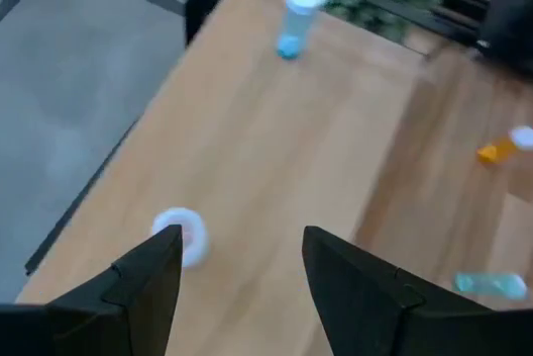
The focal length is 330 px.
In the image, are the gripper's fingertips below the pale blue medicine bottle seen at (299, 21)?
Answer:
Yes.
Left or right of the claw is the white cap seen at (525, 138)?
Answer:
Right, judging by the image.
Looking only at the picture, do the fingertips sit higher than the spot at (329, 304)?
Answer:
Yes.
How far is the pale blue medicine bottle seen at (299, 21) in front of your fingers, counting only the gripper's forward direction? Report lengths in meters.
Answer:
0.194 m from the fingertips.
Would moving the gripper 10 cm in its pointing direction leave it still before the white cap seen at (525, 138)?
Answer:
Yes
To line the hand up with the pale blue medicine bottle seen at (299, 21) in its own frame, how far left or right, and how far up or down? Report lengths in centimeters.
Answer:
You'd move 5.3 cm right and 8.9 cm up.
